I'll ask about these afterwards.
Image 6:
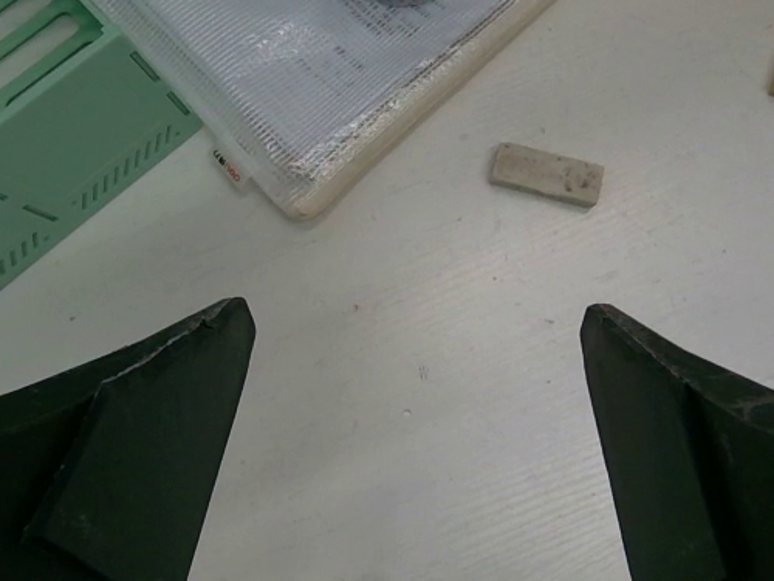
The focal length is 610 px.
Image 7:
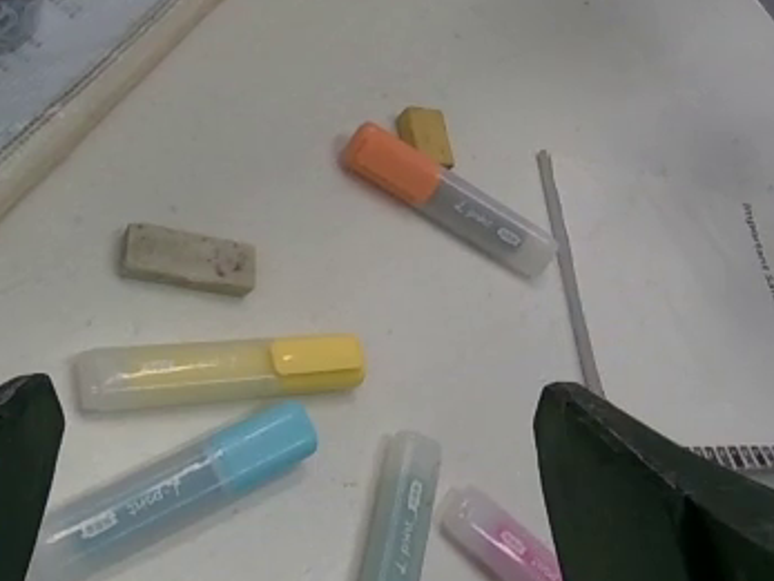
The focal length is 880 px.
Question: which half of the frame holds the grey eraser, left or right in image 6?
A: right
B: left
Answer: A

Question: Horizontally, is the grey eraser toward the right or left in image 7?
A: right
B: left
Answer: B

